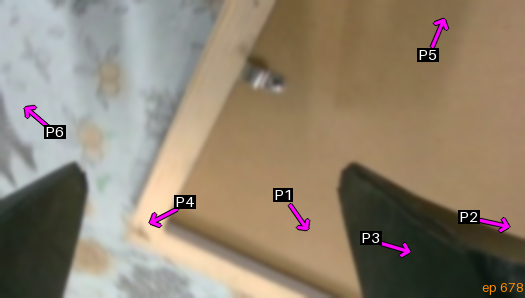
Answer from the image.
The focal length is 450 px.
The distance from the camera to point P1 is 20.8 cm.
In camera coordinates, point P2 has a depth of 19.6 cm.
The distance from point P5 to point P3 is 9.0 cm.
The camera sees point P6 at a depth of 20.1 cm.
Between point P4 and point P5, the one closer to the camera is point P5.
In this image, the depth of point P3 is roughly 10.2 cm.
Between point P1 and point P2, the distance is 8.1 cm.
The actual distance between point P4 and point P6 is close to 8.1 cm.
